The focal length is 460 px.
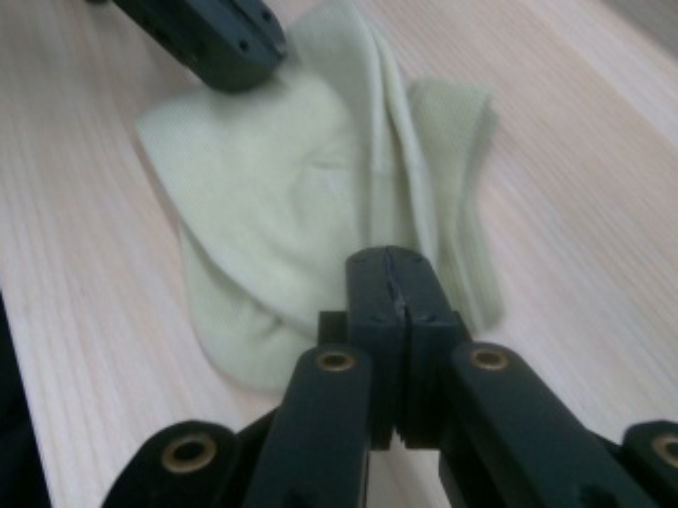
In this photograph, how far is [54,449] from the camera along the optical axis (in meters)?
0.11

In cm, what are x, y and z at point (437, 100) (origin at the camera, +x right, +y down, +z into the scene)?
(2.8, -4.3, 13.0)

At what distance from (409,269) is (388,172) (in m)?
0.04

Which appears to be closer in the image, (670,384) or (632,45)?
(670,384)

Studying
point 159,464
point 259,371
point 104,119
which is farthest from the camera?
point 104,119

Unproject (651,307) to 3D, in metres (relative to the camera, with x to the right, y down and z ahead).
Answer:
(0.081, 0.014, 0.118)

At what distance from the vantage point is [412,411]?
73mm

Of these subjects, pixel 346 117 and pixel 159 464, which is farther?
pixel 346 117

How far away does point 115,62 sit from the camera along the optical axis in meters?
0.16

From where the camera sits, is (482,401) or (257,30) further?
(257,30)

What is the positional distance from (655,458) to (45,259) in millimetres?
150

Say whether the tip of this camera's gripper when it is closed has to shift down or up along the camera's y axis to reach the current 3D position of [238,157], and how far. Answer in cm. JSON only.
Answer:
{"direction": "up", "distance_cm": 3.2}

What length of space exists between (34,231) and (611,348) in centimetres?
16.6

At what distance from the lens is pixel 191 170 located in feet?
0.42

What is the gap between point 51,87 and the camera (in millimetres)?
162

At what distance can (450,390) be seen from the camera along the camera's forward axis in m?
0.07

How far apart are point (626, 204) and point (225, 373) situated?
4.71 inches

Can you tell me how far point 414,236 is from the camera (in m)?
0.11

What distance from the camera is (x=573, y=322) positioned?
0.386 ft

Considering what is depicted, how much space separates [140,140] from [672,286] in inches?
6.36

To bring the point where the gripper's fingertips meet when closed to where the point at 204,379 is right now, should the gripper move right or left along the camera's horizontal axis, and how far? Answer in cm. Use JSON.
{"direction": "left", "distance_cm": 4.4}

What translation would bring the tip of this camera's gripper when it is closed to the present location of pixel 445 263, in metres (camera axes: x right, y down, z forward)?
(0.017, -0.004, 0.002)

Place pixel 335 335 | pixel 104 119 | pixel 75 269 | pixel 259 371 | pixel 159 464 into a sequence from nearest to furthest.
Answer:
pixel 159 464 < pixel 335 335 < pixel 259 371 < pixel 75 269 < pixel 104 119

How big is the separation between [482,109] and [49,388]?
14.4cm

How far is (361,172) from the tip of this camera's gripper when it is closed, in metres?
0.03

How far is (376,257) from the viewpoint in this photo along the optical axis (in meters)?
0.09

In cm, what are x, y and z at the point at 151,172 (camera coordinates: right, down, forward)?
(-5.9, -2.6, 14.5)
